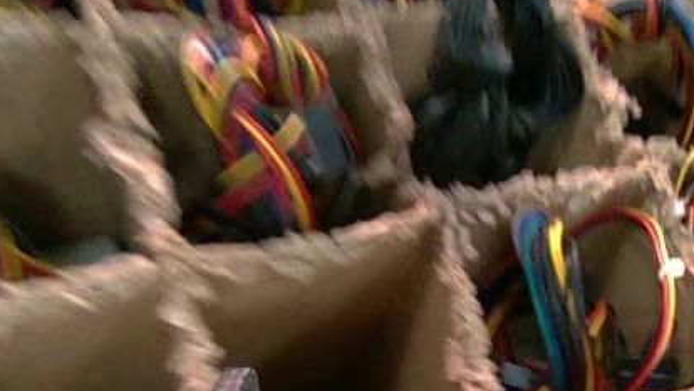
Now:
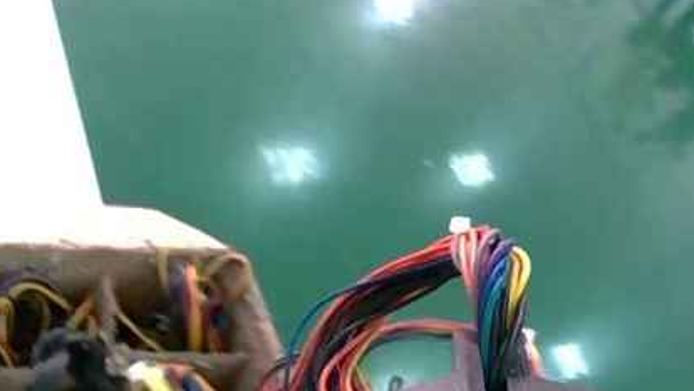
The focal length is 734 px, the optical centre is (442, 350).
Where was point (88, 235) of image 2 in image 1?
out of view
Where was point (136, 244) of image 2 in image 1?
out of view
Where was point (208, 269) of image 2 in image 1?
out of view
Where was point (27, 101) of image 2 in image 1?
out of view
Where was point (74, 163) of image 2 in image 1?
out of view
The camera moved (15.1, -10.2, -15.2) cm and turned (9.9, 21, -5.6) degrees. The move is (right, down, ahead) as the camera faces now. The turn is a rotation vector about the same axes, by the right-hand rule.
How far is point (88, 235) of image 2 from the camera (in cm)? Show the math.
In image 1: out of view, so can't triangulate
Estimated depth ≈ 49.0 cm
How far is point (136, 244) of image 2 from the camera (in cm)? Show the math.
In image 1: out of view, so can't triangulate
Estimated depth ≈ 50.5 cm
